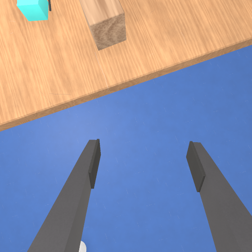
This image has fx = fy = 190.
gripper advance to level with the cube at x=34, y=9 = 9.4 in.
the cube at x=34, y=9 left/right from fingers = Left 6.7 in.
lateral correction for the block at x=105, y=21 = Left.
the block at x=105, y=21 offset from fingertips along pointing direction = 7.0 in.
